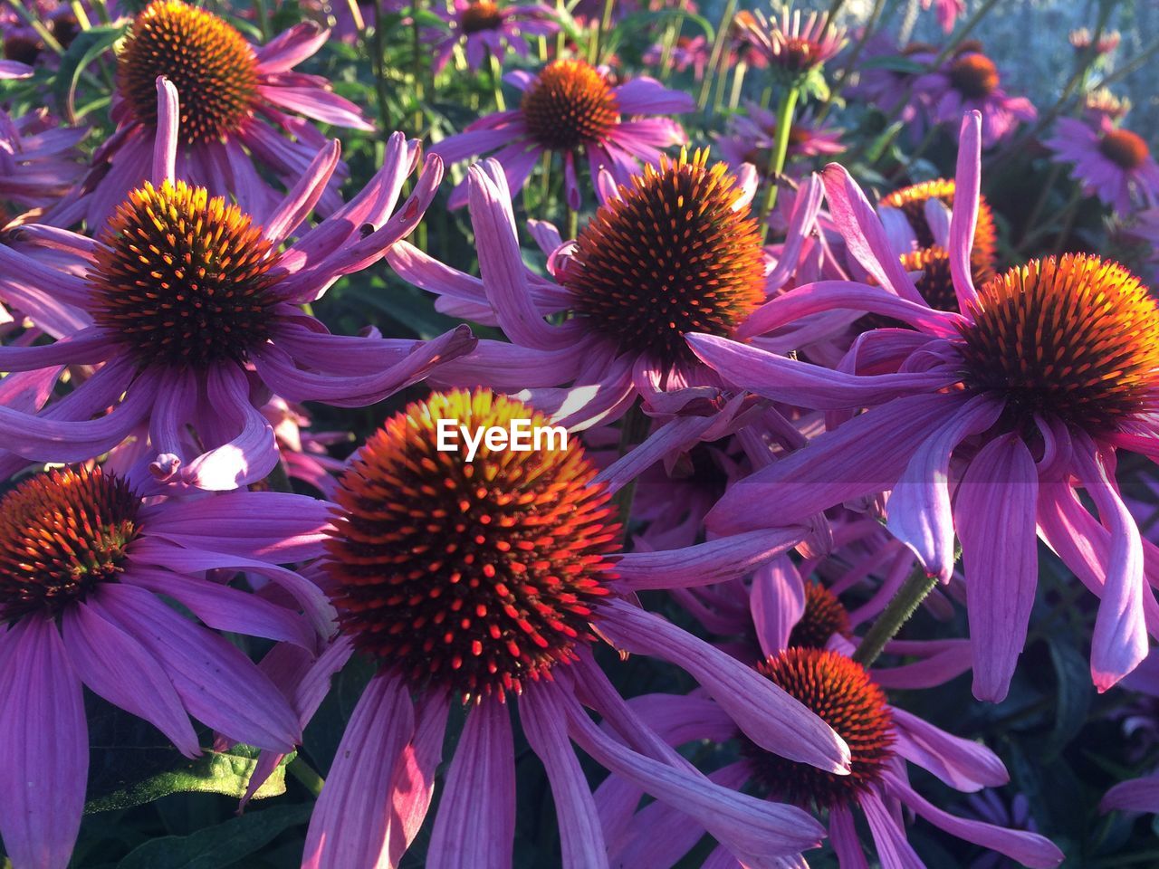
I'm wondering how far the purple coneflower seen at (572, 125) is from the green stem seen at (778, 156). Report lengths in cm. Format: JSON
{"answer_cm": 5.8}
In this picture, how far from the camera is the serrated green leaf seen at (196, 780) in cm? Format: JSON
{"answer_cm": 16.8}
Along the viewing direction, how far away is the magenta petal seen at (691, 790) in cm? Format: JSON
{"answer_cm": 14.6}
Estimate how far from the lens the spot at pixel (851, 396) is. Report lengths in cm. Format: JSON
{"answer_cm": 17.9}
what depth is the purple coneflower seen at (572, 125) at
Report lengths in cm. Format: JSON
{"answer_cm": 31.6}
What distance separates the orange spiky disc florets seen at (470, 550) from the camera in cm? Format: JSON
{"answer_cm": 14.9}
